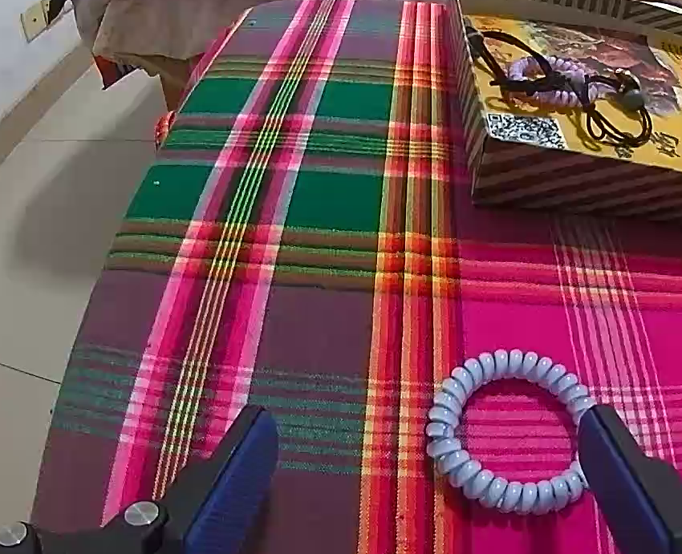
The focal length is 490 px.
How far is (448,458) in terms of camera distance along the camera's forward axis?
12.9cm

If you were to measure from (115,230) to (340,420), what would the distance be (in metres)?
0.904

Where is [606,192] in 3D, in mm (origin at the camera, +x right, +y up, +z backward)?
(107, 36, -179)

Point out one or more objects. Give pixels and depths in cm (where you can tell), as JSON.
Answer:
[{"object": "pale blue spiral hair tie", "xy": [509, 433]}, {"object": "plaid-covered table", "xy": [317, 216], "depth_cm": 19.6}]

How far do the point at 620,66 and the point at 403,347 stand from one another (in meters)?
0.267

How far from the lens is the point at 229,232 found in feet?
0.630

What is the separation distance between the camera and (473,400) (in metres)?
0.146

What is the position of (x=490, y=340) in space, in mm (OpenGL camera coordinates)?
(50, -21, -159)

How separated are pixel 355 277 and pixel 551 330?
7.2 cm

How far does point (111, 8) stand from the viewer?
582mm

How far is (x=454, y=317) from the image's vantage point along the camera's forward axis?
0.542ft

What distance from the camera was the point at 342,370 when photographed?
0.507ft

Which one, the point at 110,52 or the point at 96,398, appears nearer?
the point at 96,398

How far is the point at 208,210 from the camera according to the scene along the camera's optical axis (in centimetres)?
20.0

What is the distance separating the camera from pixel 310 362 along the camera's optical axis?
0.157 meters

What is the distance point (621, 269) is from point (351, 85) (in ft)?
0.558

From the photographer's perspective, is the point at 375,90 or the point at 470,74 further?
the point at 375,90

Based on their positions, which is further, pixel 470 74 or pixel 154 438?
pixel 470 74
